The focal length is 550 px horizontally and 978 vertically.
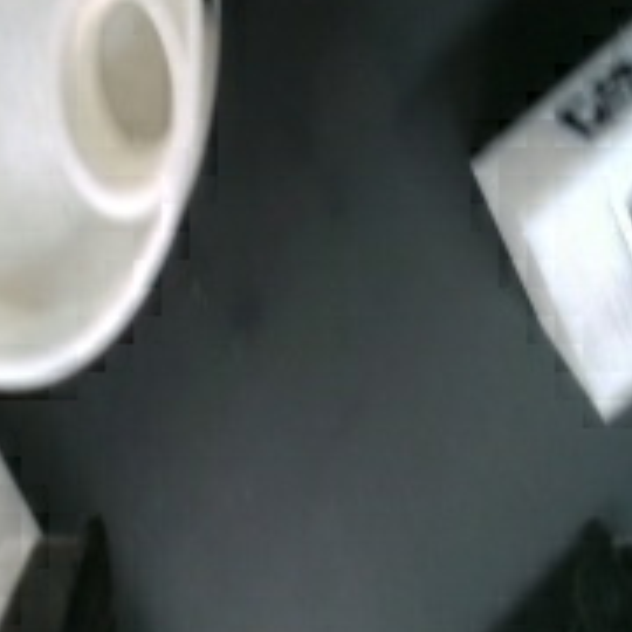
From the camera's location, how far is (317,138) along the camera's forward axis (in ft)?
0.521

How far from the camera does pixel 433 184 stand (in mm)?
163

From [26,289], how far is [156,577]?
6.6 cm

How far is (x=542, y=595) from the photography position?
189 millimetres

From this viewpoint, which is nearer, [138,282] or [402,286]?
[138,282]

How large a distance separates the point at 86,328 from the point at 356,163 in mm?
77

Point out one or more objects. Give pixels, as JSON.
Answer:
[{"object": "seat", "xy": [50, 142]}]

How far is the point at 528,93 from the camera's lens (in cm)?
15.9

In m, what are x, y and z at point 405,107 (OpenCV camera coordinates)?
(0.026, -0.034, 0.158)

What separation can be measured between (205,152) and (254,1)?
0.091ft

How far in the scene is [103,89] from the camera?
0.478 feet

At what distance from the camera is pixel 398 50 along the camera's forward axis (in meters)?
0.155

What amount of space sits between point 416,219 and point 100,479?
108 millimetres

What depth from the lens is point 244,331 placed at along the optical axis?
16.8 cm

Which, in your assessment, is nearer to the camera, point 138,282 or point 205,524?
point 138,282

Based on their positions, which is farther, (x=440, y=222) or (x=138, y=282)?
(x=440, y=222)

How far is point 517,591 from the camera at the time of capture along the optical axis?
0.189m

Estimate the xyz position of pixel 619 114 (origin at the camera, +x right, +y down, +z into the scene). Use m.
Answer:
(0.072, -0.027, 0.132)
